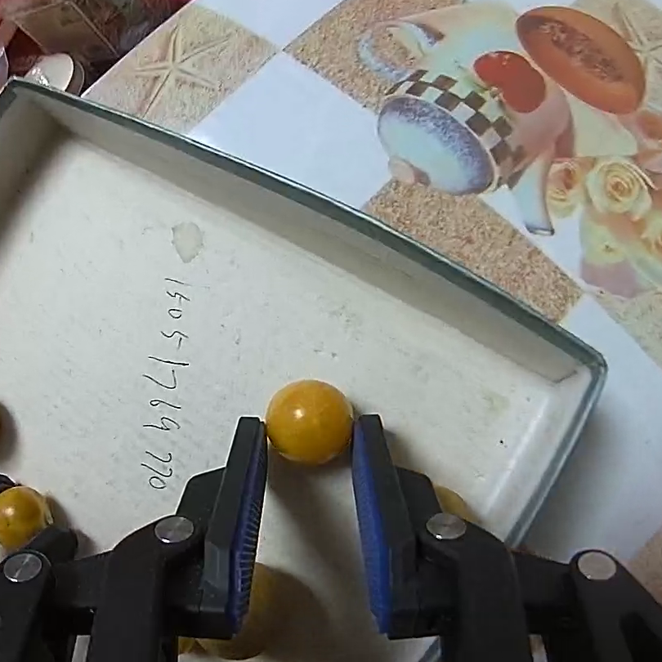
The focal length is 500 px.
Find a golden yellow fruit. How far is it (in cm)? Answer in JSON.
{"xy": [310, 418], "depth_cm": 11.5}
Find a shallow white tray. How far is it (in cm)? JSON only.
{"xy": [88, 245], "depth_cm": 16.1}
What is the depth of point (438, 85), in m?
0.151
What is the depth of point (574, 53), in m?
0.144
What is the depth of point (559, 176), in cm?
13.7
